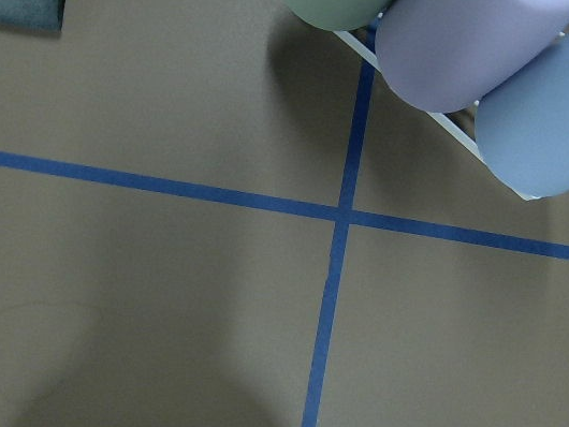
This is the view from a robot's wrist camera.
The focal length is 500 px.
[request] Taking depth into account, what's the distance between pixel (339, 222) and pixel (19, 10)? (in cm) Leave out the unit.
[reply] 26.3
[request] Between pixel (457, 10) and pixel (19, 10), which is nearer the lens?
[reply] pixel (457, 10)
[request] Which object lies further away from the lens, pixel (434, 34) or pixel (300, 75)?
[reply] pixel (300, 75)
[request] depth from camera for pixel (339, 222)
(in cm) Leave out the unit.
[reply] 34.9
